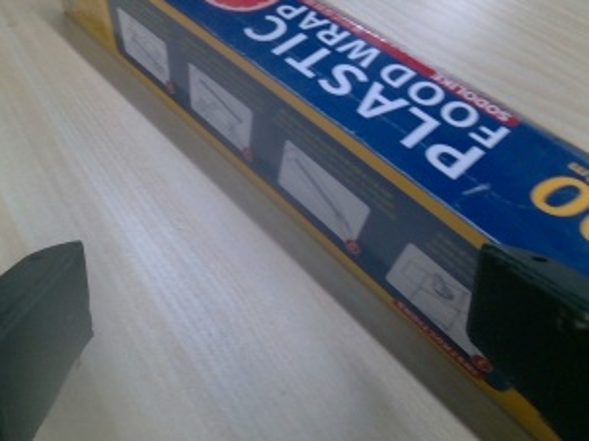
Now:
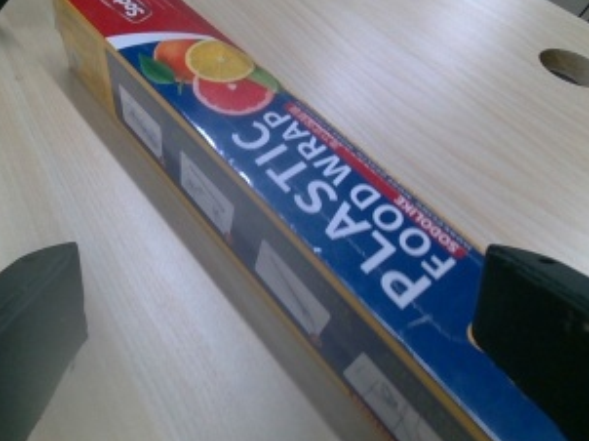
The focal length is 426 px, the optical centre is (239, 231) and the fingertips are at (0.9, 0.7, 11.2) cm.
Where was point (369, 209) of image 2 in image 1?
[404, 87]
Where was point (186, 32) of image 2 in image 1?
out of view
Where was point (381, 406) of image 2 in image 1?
[432, 305]
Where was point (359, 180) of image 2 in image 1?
[390, 60]
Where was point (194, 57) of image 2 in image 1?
out of view
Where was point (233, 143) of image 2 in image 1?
[246, 37]
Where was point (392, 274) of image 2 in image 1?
[438, 147]
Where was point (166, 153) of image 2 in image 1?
[173, 76]
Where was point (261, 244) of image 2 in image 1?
[285, 147]
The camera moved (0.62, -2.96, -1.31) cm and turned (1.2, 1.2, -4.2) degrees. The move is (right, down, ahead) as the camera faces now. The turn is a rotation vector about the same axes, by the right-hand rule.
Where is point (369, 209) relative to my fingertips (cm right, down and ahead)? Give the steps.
In image 1: (404, 87)
Lens distortion: small
Corrected for the turn = (404, 87) rotated by (-1.2, -1.2, 4.2) degrees = (402, 110)
Shift in y = 110 - 209 = -99 px
Pixels from centre = 110 - 231 = -121 px
Depth = (focal length × move down - pixels from centre × move ahead) / shift = (426 × (-2.96) - (-121) × (-1.31)) / (-99) = (-1260.96 - 158.51) / (-99) = -1419.47 / (-99) = 14.3 cm
Right of the camera = (x - centre x) × depth / focal length = (369 - 239) × 14.3 / 426 = 4.4 cm
Down from the camera = (y - centre y) × depth / focal length = (209 - 231) × 14.3 / 426 = -0.7 cm
Offset = (right, down, depth) - fingertips = (4.4, -0.7, 14.3) - (0.9, 0.7, 11.2) = (3.5, -1.4, 3.1) cm
Is that point where the fingertips would close? no
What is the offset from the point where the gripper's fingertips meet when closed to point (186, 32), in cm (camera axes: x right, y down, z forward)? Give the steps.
In image 1: out of view, so can't triangulate
Depth ≈ 19.5 cm
Right of the camera = (x - centre x) × depth / focal length = (186 - 239) × 19.5 / 426 = -2.4 cm
Down from the camera = (y - centre y) × depth / focal length = (32 - 231) × 19.5 / 426 = -9.1 cm
Offset = (right, down, depth) - fingertips = (-2.4, -9.1, 19.5) - (0.9, 0.7, 11.2) = (-3.3, -9.8, 8.3) cm
Is that point where the fingertips would close? no
